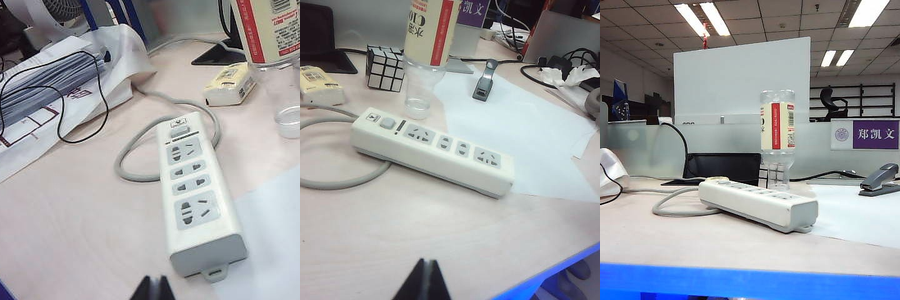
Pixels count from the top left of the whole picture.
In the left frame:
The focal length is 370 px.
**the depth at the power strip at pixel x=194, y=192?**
About 31.2 cm from the camera.

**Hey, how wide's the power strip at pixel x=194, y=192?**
Maybe 5.5 cm.

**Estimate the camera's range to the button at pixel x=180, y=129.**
That's 40.4 cm.

